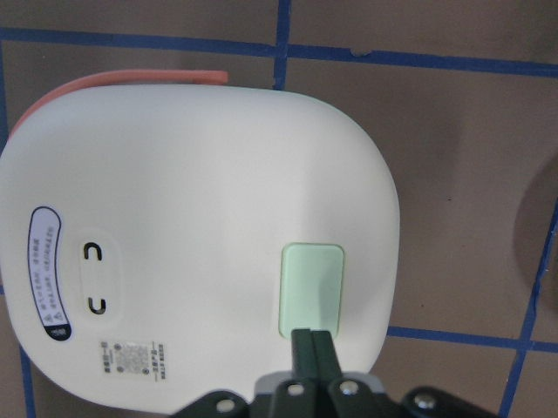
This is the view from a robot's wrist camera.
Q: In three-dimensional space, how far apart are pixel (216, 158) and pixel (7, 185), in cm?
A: 9 cm
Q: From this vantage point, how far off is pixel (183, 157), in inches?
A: 6 in
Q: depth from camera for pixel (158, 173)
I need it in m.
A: 0.16 m
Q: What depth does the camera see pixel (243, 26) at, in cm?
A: 32 cm
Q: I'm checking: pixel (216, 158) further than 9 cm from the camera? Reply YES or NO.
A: YES
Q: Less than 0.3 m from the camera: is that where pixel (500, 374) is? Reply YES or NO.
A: NO
